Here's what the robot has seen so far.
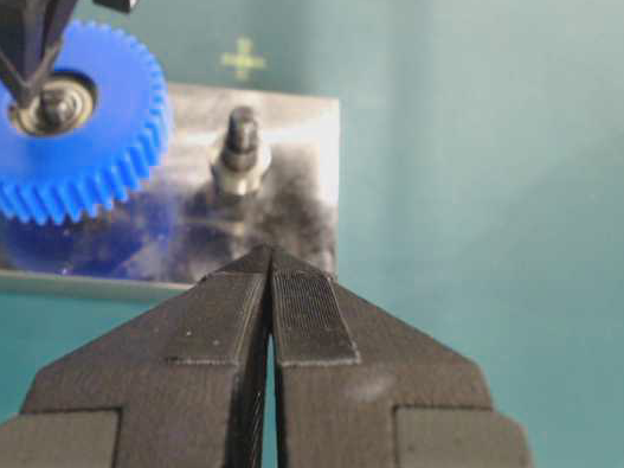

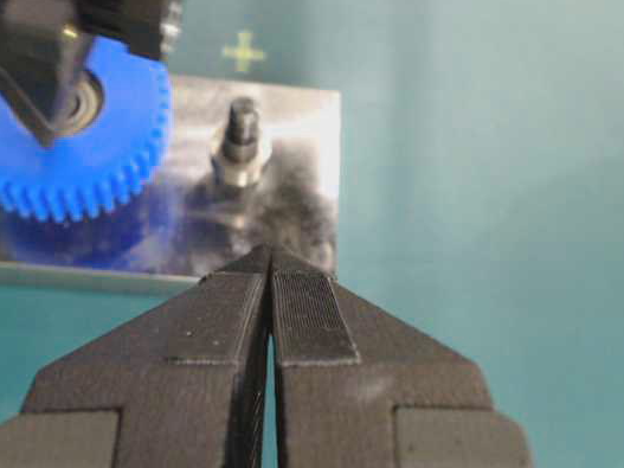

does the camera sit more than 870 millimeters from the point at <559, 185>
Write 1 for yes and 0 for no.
0

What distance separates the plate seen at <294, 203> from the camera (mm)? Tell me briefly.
Roughly 325 millimeters from the viewpoint.

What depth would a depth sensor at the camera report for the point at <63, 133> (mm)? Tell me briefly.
About 278 millimeters.

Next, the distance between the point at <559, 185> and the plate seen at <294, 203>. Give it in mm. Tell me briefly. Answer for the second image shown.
Estimated: 136 millimeters.

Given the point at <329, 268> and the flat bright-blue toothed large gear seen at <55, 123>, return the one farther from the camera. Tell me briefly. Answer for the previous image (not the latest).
Farther: the point at <329, 268>

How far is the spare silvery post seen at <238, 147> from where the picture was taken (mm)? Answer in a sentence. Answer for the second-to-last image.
The camera is 287 millimeters from the spare silvery post seen at <238, 147>.

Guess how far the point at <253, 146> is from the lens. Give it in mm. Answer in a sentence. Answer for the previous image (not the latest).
I'd estimate 289 millimeters.

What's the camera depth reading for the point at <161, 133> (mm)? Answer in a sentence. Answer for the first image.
It's about 288 millimeters away.

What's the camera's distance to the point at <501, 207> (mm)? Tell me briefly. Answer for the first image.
Looks like 364 millimeters.

